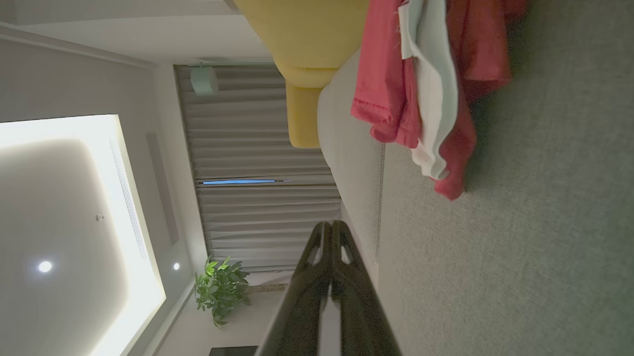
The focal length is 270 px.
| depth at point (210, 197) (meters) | 3.9 |
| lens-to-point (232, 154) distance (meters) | 3.8 |
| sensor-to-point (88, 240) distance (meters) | 2.4 |
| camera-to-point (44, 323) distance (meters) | 1.9 |
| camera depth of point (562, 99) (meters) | 0.1 |
